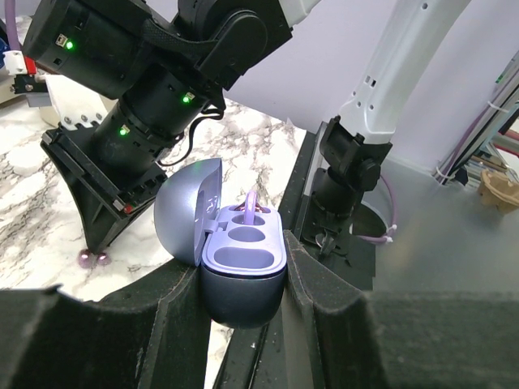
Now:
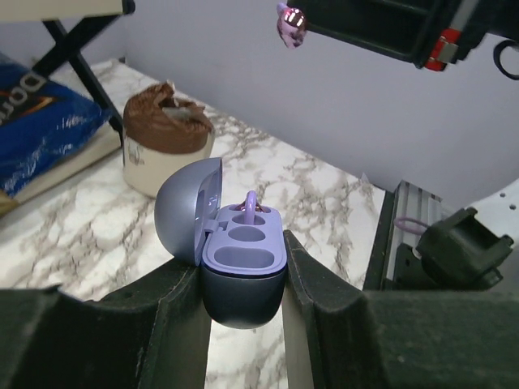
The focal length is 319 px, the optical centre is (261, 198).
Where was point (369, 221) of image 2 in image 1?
[290, 153]
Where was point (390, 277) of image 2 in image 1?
[307, 194]
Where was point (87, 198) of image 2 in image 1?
[1, 134]
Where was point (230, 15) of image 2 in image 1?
out of view
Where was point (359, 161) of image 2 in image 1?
[283, 107]
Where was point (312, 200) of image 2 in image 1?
[236, 137]
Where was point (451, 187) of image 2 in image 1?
hidden
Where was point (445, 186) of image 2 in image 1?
hidden
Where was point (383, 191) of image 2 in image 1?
[304, 130]
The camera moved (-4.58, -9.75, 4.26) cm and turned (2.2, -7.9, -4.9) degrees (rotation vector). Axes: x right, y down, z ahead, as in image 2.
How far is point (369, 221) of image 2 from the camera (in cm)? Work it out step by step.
In image 1: (290, 153)
Lens distortion: small
Corrected for the turn = (290, 153) rotated by (-2.2, 7.9, 4.9) degrees = (338, 169)
Shift in y = 169 - 221 = -52 px
Pixels from centre = 169 - 198 = -29 px
Depth = (focal length × move down - pixels from centre × move ahead) / shift = (319 × (-9.75) - (-29) × 4.26) / (-52) = (-3110.25 - (-123.54)) / (-52) = -2986.71 / (-52) = 57.4 cm
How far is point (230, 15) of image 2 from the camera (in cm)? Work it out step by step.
In image 1: out of view, so can't triangulate
Estimated depth ≈ 65.2 cm
